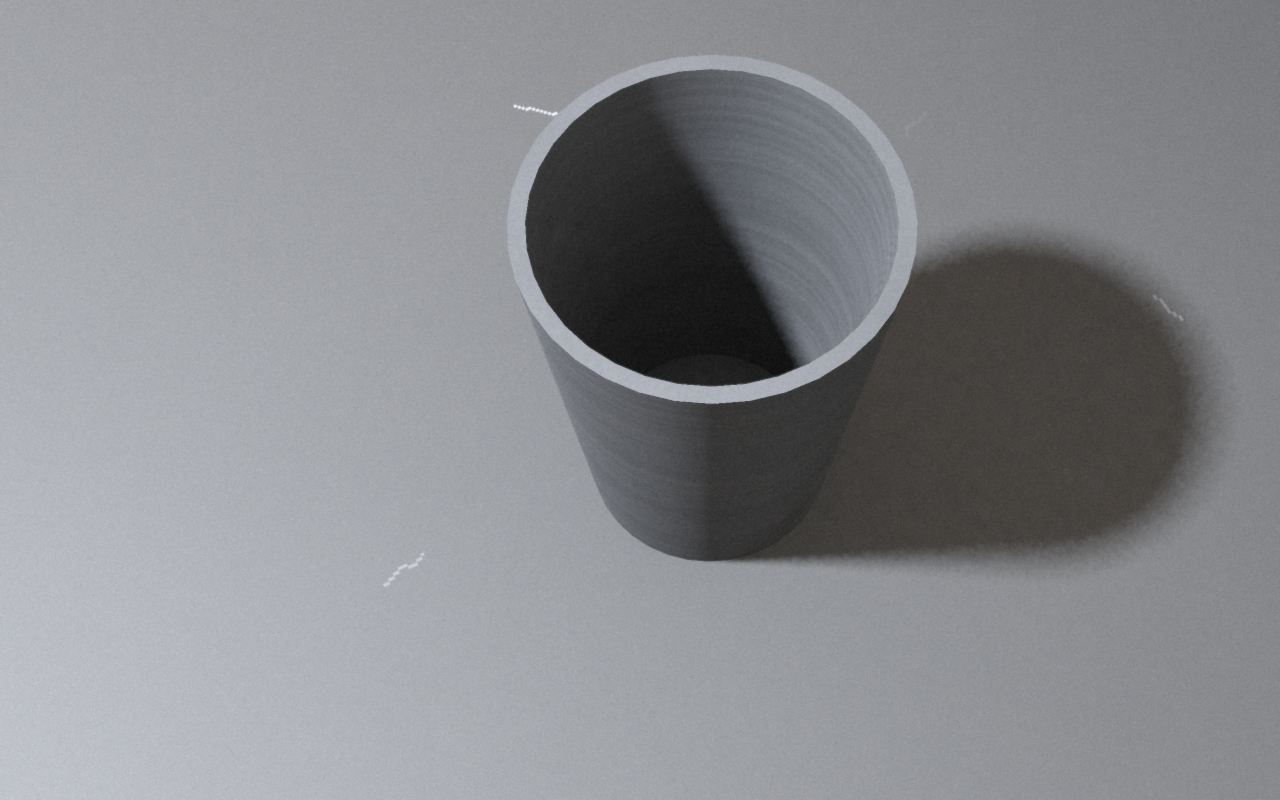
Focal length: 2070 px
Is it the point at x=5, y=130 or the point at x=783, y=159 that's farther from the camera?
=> The point at x=5, y=130.
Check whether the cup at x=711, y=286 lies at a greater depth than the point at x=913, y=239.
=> Yes.
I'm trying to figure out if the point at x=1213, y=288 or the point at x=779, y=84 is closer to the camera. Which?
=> The point at x=779, y=84.
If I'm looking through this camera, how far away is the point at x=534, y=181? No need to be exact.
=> Approximately 341 millimeters.
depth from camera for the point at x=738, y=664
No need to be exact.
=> Approximately 392 millimeters.
